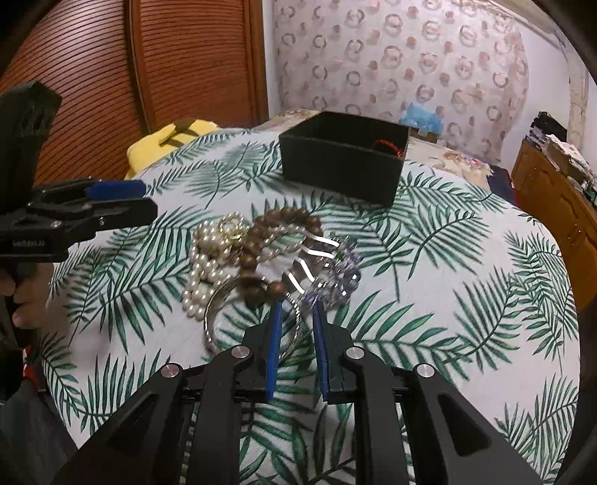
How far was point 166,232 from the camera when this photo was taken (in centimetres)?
20.9

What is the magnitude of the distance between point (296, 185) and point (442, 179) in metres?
0.197

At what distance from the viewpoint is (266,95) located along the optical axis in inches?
73.82

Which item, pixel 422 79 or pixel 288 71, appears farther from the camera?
pixel 288 71

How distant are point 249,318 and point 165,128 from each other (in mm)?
716

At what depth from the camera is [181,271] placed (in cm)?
17.5

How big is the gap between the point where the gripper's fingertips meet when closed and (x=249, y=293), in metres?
0.041

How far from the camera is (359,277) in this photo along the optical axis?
5.99 inches

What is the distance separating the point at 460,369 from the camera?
0.356 feet

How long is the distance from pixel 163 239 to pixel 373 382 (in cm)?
21.8

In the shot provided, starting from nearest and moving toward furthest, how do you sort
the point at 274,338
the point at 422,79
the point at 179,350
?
the point at 274,338
the point at 179,350
the point at 422,79

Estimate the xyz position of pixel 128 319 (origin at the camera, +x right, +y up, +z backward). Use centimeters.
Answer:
(-13.5, -5.5, -14.2)

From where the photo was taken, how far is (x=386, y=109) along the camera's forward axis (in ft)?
5.315

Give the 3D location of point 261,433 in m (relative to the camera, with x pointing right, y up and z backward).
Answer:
(-0.020, -0.100, -0.096)

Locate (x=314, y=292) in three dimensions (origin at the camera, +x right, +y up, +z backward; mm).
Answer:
(11, -26, -144)

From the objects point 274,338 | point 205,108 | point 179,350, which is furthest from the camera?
point 205,108

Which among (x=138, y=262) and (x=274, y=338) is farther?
(x=138, y=262)

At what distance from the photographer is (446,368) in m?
0.112

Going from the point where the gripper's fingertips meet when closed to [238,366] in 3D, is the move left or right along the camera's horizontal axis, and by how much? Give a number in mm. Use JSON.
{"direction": "left", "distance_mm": 21}

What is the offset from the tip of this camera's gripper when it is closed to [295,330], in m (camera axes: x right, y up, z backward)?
(-0.002, -0.013, -0.011)

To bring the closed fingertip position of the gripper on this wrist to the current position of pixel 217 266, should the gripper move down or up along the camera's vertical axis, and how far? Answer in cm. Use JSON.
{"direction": "up", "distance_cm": 2.5}

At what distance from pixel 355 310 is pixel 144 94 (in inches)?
38.85

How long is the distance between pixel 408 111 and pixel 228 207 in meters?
2.020

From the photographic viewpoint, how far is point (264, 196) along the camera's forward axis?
23.8 cm

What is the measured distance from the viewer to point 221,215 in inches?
8.72

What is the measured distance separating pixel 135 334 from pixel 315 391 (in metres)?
0.136

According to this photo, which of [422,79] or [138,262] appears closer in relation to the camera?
[138,262]
